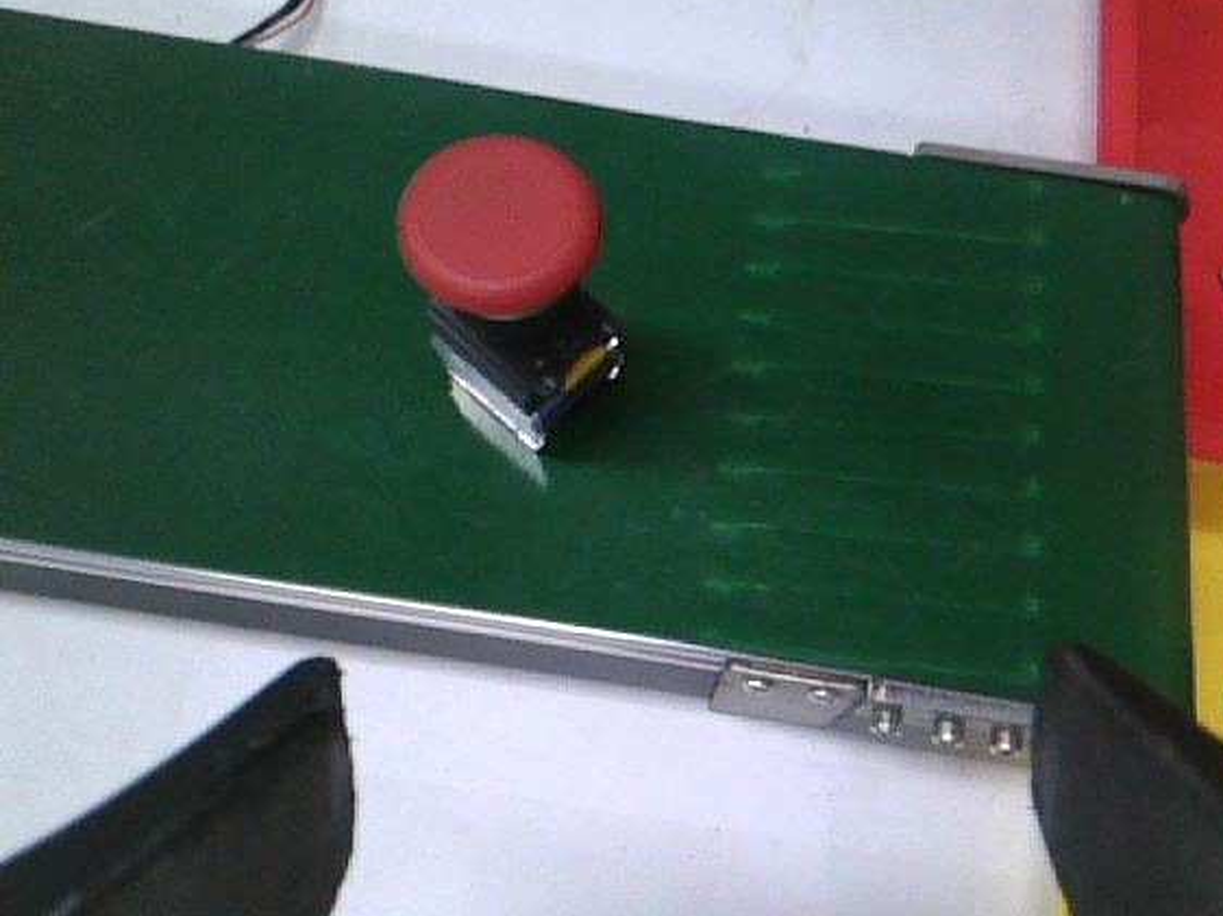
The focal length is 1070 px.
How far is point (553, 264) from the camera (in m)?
0.20
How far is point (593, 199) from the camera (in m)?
0.21
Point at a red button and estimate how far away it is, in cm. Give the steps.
Position in the image: (501, 209)
Edge pixels: (399, 226), (599, 226)
Size in the image = 599 - 399 = 200 px
Actual size ≈ 3.8 cm
Distance = focal length · actual size / size in the image = 1070 · 3.8 / 200 = 20.3 cm
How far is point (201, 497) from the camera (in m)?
0.26
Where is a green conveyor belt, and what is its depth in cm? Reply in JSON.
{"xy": [882, 444], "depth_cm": 27.1}
